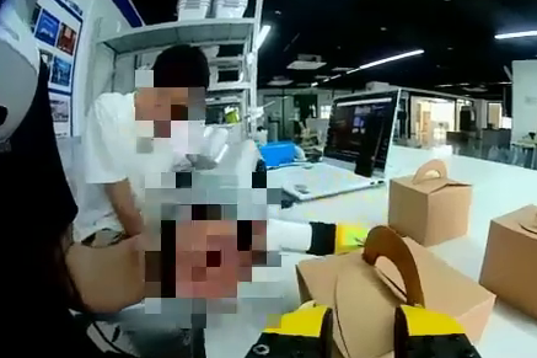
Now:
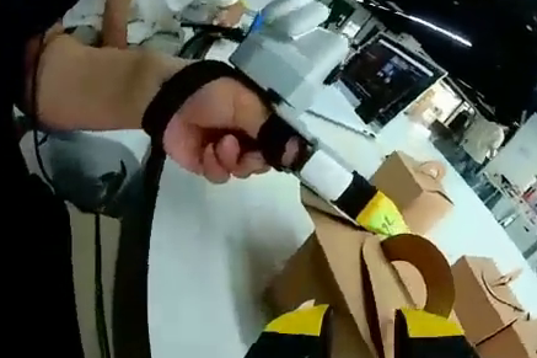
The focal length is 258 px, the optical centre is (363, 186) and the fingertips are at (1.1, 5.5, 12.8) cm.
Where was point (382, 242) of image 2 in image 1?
[363, 255]
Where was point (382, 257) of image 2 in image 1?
[368, 267]
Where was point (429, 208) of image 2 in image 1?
[450, 204]
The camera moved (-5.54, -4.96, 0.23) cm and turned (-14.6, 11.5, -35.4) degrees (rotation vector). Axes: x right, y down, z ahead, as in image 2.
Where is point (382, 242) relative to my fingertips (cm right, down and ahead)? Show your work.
Match in image 1: (363, 255)
Lens distortion: small
Without the rotation = (363, 255) rotated by (14.6, -11.5, 35.4) degrees = (294, 164)
Shift in x = 294 - 382 = -88 px
Pixels from centre = 294 - 363 = -69 px
Depth = (focal length × move right - pixels from centre × move ahead) / shift = (258 × (-5.54) - (-69) × 0.23) / (-88) = (-1429.32 - (-15.87)) / (-88) = -1413.45 / (-88) = 16.1 cm
Right of the camera = (x - centre x) × depth / focal length = (382 - 363) × 16.1 / 258 = 1.2 cm
Down from the camera = (y - centre y) × depth / focal length = (242 - 186) × 16.1 / 258 = 3.5 cm
From the fingertips = (right, down, depth) - fingertips = (1.2, 3.5, 16.1) - (1.1, 5.5, 12.8) = (0.1, -2.0, 3.3) cm
Between the fingers? no
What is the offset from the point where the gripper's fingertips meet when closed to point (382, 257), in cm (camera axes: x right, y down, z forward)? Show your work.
Match in image 1: (368, 267)
Lens distortion: small
Without the rotation = (368, 267) rotated by (14.6, -11.5, 35.4) degrees = (291, 177)
Shift in x = 291 - 382 = -91 px
Pixels from centre = 291 - 363 = -72 px
Depth = (focal length × move right - pixels from centre × move ahead) / shift = (258 × (-5.54) - (-72) × 0.23) / (-91) = (-1429.32 - (-16.56)) / (-91) = -1412.76 / (-91) = 15.5 cm
Right of the camera = (x - centre x) × depth / focal length = (382 - 363) × 15.5 / 258 = 1.1 cm
Down from the camera = (y - centre y) × depth / focal length = (257 - 186) × 15.5 / 258 = 4.3 cm
From the fingertips = (right, down, depth) - fingertips = (1.1, 4.3, 15.5) - (1.1, 5.5, 12.8) = (0.0, -1.2, 2.7) cm
Between the fingers? no
